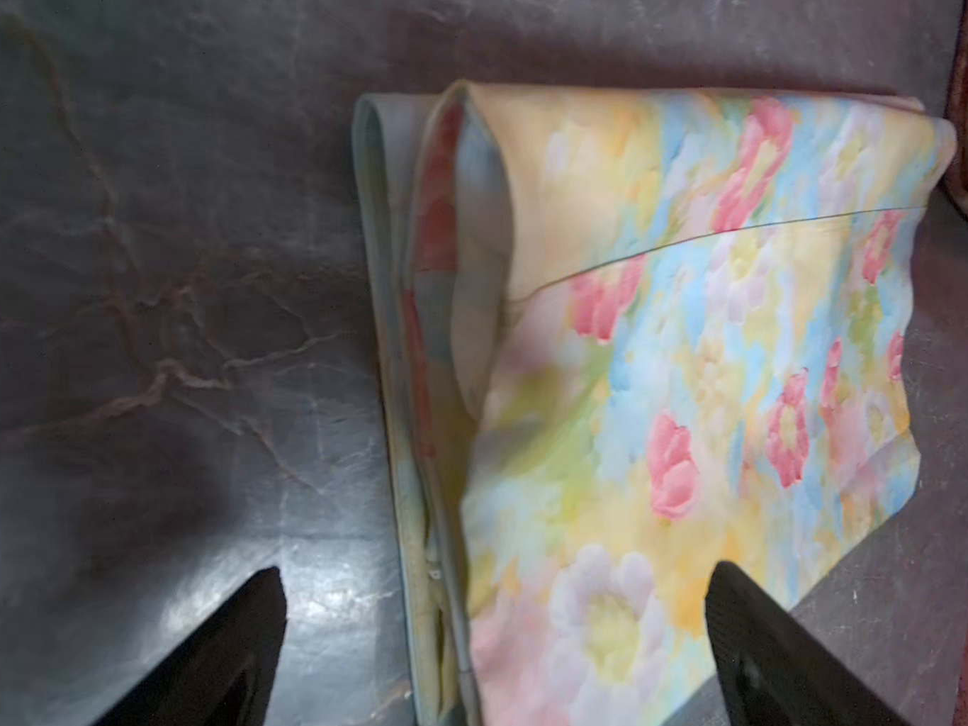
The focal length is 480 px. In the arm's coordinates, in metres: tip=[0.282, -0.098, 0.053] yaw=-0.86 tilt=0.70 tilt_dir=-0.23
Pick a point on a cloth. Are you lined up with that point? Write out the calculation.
Cloth: at (639, 274)
Spot straight below the gripper: (434, 542)
Error right in the image ≈ 0.060 m
Error up in the image ≈ 0.059 m
Image right, in the arm's axes = (cos(yaw), sin(yaw)) = (cos(-0.86), sin(-0.86)) = (0.652, -0.758)
Image up, in the arm's axes = (-sin(yaw), cos(yaw)) = (0.758, 0.652)
Move = error right × image right + error up × image up = 0.060 × (0.652, -0.758) + 0.059 × (0.758, 0.652) = (0.084, -0.007) m
New position = tip + move = (0.282, -0.098) + (0.084, -0.007) = (0.366, -0.105) m
Length of the move = √(0.084² + (-0.007)²) = 0.084 m
Lined up (within 0.02 m)? 0.084 ≥ 0.02, so no
